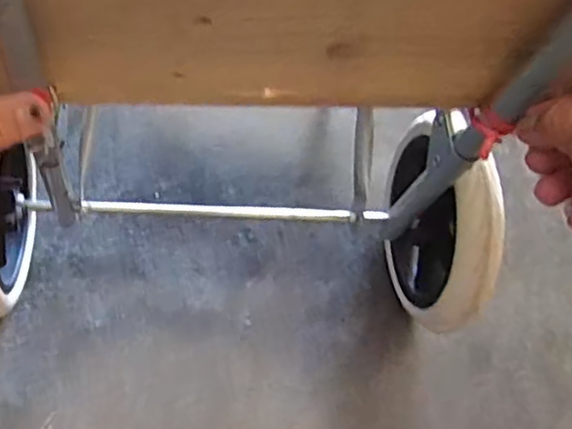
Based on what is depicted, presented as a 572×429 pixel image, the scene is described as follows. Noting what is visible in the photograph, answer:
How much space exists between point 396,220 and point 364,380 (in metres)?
0.121

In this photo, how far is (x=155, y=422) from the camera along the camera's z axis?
443 mm

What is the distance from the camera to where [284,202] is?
543 millimetres

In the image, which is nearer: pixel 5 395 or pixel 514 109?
pixel 514 109

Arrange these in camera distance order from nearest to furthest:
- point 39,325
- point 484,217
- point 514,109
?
point 514,109
point 484,217
point 39,325

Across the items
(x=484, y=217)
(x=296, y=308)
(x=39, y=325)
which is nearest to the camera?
(x=484, y=217)

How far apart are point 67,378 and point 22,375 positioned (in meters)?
0.033

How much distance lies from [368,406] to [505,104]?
9.85 inches

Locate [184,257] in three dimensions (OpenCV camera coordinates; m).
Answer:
(-0.083, 0.034, 0.501)

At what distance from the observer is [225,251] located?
510 mm

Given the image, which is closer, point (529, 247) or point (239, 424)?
point (239, 424)

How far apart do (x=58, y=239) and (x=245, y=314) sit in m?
0.159

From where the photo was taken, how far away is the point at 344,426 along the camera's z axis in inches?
18.60

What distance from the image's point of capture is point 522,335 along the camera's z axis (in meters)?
0.533

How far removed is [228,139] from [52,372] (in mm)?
244

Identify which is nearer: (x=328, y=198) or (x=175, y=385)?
(x=175, y=385)

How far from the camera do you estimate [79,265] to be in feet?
1.571

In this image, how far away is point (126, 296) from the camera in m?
0.478

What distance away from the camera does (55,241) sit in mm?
484

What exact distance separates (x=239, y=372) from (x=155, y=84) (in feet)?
0.803

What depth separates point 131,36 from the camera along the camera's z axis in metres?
0.275

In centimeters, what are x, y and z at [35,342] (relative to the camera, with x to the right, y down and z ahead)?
(-18.6, 9.5, 45.0)

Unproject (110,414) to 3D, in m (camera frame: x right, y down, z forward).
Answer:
(-0.124, 0.140, 0.437)
